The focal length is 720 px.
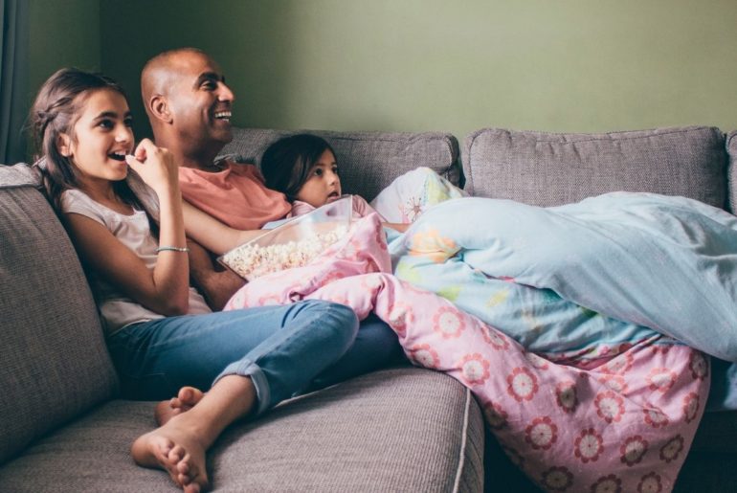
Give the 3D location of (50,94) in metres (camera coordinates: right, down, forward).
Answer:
(-0.64, -0.31, 1.46)

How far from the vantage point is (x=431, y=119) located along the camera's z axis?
249cm

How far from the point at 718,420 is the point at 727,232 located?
0.41m

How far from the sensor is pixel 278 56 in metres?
2.49

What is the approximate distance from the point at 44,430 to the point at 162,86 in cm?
112

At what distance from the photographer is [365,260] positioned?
4.87 ft

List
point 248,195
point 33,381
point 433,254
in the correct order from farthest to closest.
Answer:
point 248,195
point 433,254
point 33,381

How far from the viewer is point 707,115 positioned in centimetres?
240

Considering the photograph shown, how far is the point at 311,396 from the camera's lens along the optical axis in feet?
3.83

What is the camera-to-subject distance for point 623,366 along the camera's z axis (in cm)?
135

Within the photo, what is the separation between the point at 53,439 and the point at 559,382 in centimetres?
82

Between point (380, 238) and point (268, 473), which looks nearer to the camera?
point (268, 473)

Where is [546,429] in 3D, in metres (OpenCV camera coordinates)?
(0.30, 0.31, 1.21)

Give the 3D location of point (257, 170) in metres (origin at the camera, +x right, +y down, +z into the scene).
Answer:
(-0.31, -0.21, 2.04)

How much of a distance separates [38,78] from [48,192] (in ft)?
3.21

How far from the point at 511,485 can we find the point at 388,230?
0.66m

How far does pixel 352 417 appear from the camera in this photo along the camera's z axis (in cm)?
103

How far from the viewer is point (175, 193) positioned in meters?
1.45

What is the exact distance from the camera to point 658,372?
133 cm

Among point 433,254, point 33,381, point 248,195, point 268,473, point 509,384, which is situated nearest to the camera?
point 268,473

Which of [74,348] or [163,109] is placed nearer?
[74,348]

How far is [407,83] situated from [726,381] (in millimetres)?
1471
